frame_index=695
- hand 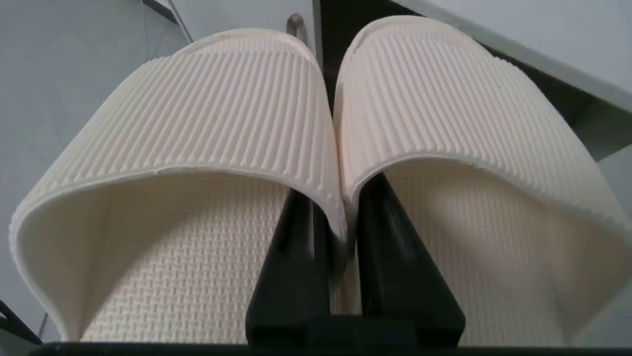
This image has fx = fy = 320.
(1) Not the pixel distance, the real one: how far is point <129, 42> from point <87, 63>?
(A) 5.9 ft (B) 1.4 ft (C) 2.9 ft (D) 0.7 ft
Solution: D
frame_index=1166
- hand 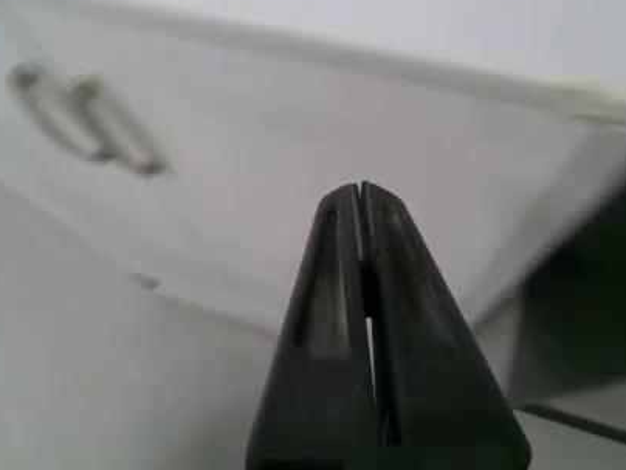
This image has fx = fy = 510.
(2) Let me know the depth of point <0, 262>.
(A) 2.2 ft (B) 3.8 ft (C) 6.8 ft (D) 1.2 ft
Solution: B
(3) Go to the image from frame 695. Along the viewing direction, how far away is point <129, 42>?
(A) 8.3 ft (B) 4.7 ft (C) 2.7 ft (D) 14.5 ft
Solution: B
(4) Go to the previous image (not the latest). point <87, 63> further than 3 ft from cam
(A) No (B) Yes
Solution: B
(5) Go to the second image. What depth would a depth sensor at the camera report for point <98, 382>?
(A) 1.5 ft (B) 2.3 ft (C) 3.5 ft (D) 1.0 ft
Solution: C
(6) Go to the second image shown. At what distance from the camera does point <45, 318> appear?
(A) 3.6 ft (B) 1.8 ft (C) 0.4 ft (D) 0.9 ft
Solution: A
